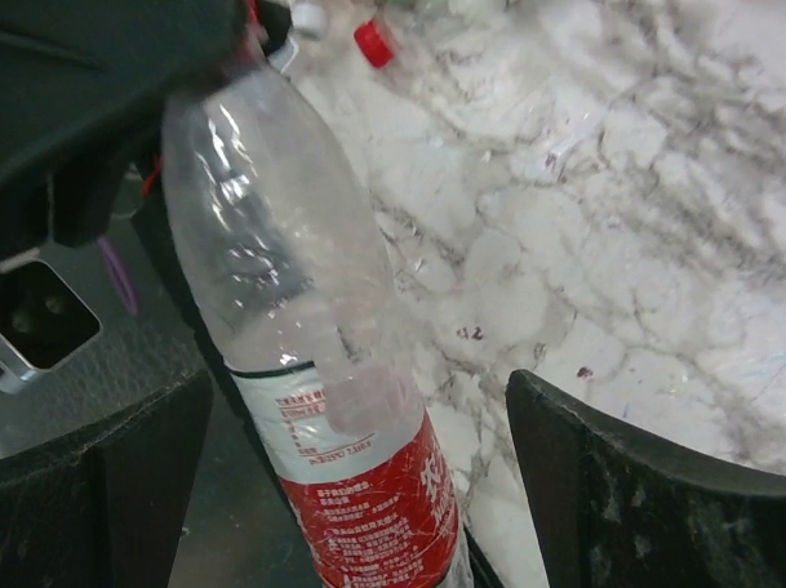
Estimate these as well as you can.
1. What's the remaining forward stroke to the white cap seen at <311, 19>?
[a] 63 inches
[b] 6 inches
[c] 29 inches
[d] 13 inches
[d]
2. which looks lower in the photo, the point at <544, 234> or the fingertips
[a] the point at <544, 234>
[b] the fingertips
[b]
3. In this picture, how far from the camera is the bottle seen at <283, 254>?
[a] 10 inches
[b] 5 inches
[b]
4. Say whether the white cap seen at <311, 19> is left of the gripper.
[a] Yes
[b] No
[a]
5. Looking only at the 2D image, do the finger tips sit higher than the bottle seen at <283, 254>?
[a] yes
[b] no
[b]
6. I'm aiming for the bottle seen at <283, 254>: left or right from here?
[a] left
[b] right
[a]
